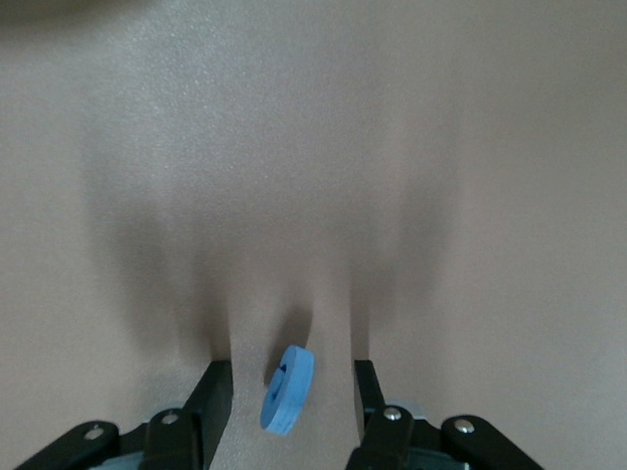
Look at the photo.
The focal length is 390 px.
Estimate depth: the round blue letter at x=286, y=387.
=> about 131 mm
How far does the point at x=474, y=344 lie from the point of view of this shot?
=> about 172 mm
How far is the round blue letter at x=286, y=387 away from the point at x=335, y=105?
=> about 105 mm
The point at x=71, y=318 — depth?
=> about 145 mm
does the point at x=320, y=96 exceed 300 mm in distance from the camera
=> no
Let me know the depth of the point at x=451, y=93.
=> about 157 mm
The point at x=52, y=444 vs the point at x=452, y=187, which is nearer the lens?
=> the point at x=52, y=444
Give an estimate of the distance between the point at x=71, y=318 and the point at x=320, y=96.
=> about 126 mm
